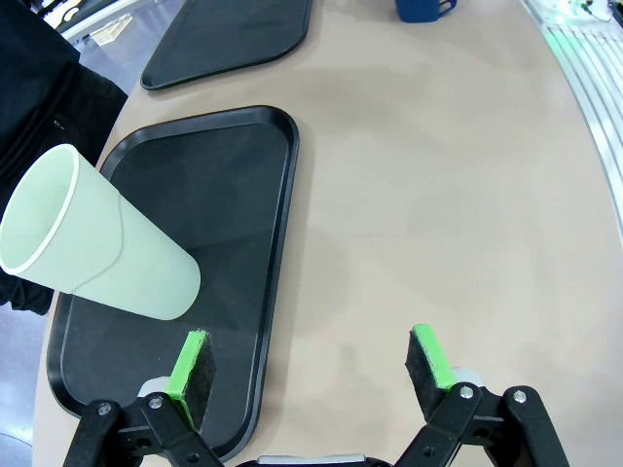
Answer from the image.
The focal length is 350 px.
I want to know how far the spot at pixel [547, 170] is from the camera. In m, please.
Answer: 0.258
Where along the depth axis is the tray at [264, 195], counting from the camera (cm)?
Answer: 31.6
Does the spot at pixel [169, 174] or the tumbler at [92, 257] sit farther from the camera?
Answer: spot at pixel [169, 174]
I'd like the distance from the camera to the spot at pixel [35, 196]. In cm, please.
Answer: 18.5
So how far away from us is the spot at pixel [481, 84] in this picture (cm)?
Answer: 31.2
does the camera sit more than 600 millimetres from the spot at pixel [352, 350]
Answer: No.
